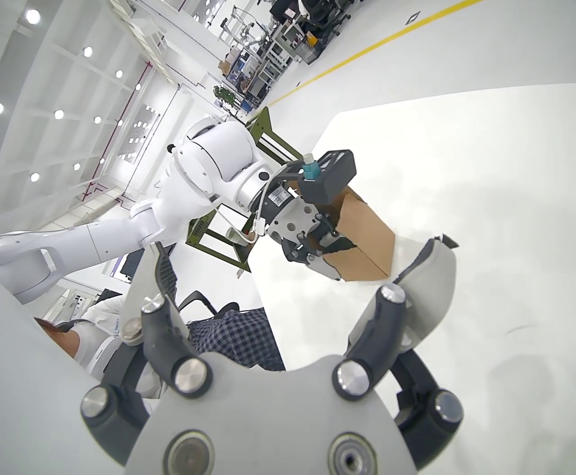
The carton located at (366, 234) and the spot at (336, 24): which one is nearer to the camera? The carton located at (366, 234).
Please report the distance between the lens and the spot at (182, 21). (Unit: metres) ~4.406 m.
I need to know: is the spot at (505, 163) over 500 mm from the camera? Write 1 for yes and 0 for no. 0
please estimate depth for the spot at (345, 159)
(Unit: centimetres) ~21.8 cm.
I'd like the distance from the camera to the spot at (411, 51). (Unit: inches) ~58.8 in.
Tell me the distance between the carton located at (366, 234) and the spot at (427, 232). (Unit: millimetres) ~96 mm.
